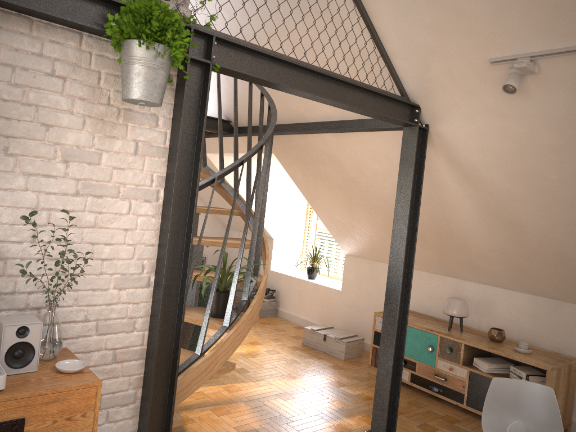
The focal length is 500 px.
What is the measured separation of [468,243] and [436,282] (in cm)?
90

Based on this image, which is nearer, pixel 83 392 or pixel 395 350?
pixel 83 392

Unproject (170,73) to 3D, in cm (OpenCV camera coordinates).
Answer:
(-58, -60, 246)

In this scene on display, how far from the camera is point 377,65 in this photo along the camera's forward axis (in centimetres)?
360

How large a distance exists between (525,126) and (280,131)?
2306 mm

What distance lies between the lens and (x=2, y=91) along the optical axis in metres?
2.00

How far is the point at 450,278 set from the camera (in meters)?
5.22

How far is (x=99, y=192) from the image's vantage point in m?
2.27

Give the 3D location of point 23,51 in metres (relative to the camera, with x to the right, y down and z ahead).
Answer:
(-1.08, -0.59, 2.04)

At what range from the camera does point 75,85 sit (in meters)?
2.18

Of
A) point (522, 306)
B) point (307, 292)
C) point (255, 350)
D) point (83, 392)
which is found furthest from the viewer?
point (307, 292)

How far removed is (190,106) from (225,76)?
8.24 feet

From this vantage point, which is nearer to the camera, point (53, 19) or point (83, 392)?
point (83, 392)

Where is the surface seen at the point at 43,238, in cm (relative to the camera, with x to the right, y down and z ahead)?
(-105, 19, 213)

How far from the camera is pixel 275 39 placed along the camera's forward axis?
4.05 m

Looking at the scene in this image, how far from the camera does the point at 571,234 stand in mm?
3720

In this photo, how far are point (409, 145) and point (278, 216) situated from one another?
13.1 feet

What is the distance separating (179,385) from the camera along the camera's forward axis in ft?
8.98

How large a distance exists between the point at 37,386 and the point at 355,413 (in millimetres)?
3008

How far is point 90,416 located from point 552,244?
11.5 feet

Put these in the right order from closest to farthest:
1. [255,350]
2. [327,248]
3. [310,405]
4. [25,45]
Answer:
1. [25,45]
2. [310,405]
3. [255,350]
4. [327,248]

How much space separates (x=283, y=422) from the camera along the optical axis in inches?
151

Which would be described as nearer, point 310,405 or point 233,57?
point 233,57
